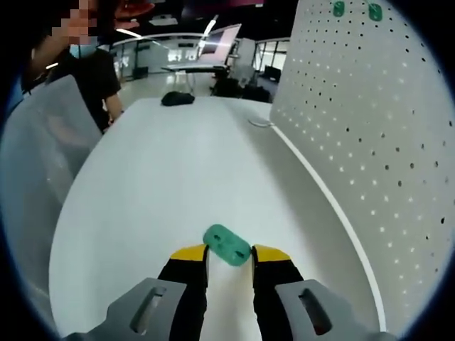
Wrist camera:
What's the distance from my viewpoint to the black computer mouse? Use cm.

approximately 35.9 centimetres

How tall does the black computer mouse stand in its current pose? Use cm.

approximately 3.0 centimetres

